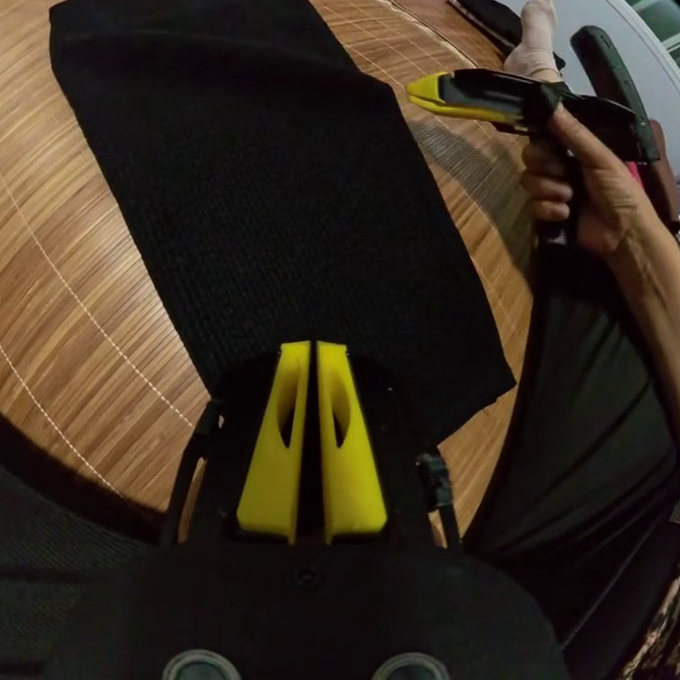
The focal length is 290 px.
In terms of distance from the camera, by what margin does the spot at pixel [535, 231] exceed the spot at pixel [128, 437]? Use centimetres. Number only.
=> 18.8
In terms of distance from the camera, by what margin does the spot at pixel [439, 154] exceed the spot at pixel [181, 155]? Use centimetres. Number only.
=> 10.8
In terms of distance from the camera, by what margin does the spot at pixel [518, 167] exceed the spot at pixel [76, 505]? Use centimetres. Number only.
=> 22.1
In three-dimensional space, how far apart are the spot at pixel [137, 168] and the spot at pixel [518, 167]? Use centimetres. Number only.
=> 49.0
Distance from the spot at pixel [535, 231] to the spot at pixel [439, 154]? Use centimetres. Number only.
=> 18.1
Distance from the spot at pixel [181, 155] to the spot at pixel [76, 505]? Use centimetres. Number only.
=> 29.1
